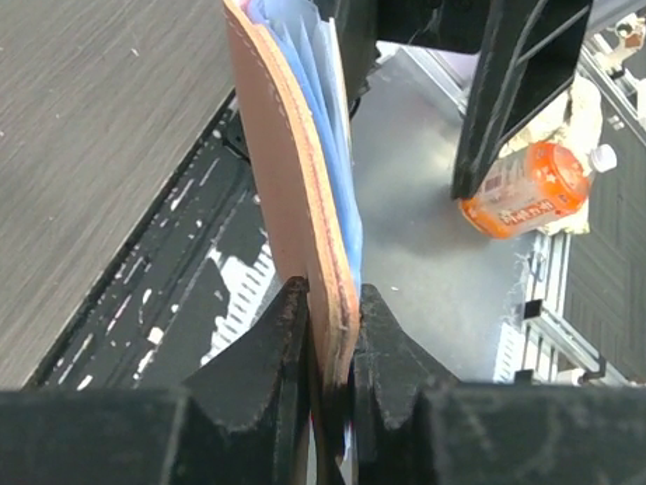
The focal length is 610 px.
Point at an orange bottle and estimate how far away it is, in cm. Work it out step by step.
Position in the image: (535, 184)
Edge pixels: (466, 216), (582, 166)
Size in pixels = √((582 − 466)² + (216 − 166)²) = 126 px
True size ≈ 16.1 cm
Depth = focal length × true size ÷ size in pixels = 610 × 16.1 ÷ 126 = 77.9 cm
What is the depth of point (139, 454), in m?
0.04
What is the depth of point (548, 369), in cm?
85.3
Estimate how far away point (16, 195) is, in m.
0.47
